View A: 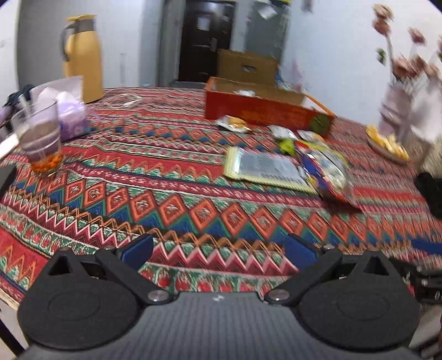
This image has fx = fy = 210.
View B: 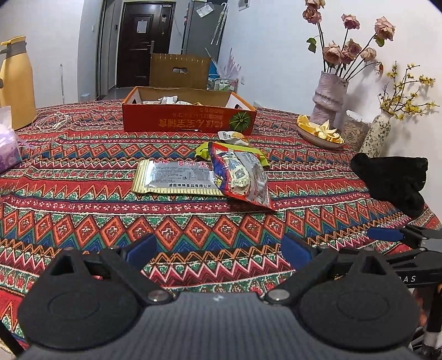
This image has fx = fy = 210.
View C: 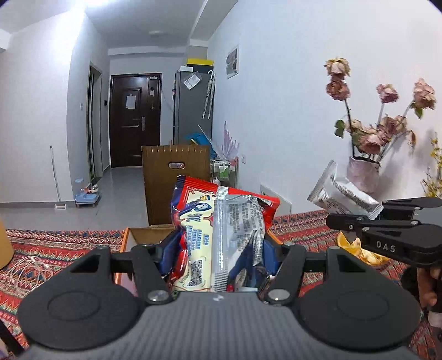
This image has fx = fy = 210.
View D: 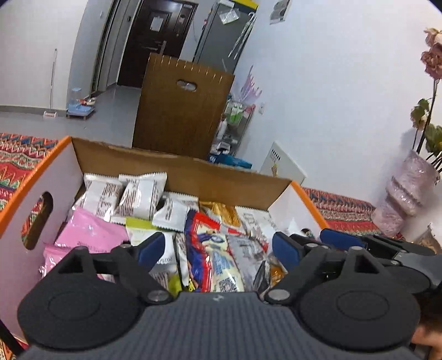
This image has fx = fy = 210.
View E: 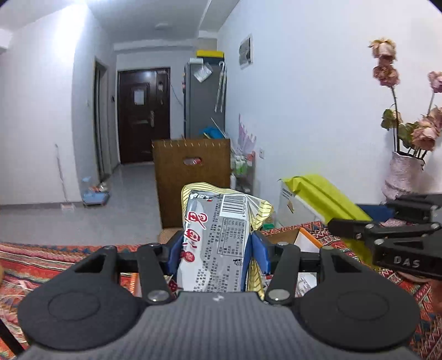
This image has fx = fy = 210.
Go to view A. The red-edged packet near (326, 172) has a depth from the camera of 11 inches.
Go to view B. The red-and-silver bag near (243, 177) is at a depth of 11 inches.
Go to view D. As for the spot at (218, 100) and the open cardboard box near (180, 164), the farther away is the spot at (218, 100).
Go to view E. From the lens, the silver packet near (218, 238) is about 6 inches away.
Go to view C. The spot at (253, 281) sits 4 inches from the camera.
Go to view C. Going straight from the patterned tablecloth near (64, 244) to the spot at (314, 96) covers 50 inches.
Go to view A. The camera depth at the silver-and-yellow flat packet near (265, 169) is 12 inches.
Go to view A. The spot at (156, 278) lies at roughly 6 inches from the camera.
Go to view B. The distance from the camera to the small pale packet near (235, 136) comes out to 19 inches.
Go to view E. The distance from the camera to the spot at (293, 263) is 3 inches.
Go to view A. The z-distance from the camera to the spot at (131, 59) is 89 inches.
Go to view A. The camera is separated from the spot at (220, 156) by 13 inches.
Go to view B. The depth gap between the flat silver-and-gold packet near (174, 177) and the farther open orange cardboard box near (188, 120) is 6 inches.
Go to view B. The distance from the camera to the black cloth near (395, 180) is 14 inches.
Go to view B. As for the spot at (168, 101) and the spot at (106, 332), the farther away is the spot at (168, 101).
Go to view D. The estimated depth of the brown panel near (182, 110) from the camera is 34 inches.
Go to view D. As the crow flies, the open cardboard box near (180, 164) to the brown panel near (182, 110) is 27 inches.
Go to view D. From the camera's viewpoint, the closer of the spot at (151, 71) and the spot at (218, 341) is the spot at (218, 341).
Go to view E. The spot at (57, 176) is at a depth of 80 inches.
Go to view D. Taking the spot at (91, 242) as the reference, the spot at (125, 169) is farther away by 3 inches.
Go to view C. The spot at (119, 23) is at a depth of 90 inches.
